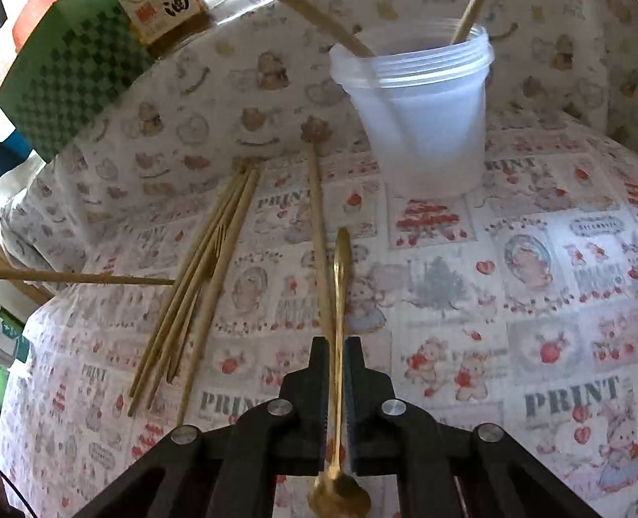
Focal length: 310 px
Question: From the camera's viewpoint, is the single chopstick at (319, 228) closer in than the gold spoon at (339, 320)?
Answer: No

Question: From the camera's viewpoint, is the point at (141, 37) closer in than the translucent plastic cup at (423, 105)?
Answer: No

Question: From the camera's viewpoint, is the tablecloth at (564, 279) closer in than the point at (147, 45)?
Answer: Yes

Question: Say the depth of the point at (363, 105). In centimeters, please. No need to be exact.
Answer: About 16 centimeters

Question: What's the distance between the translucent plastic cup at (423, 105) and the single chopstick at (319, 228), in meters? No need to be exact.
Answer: About 0.11 meters

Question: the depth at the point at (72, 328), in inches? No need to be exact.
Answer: About 11 inches

